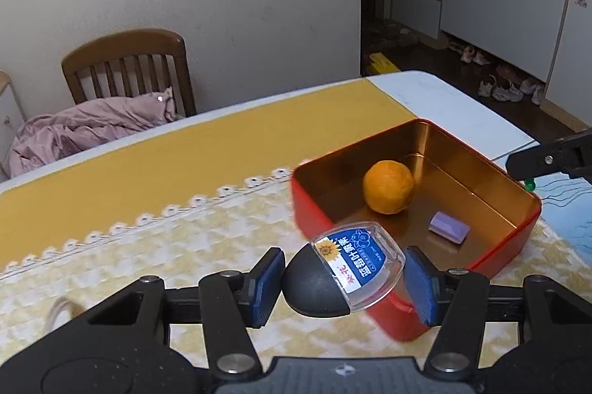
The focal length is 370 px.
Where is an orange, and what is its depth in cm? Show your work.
Position in the image: (389, 186)
Endpoints: (389, 160), (389, 215)
Size in pixels = 215 - 160 = 55 px
Actual size ~ 5.4 cm
Depth = focal length * actual size / size in pixels = 370 * 5.4 / 55 = 36.3 cm
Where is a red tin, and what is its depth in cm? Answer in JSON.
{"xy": [503, 248], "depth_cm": 28.5}
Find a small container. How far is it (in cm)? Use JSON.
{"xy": [342, 275], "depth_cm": 14.1}
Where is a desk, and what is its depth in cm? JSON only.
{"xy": [591, 224], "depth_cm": 36.8}
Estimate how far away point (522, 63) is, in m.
2.006
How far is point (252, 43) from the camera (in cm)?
118.0
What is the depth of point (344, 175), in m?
0.395
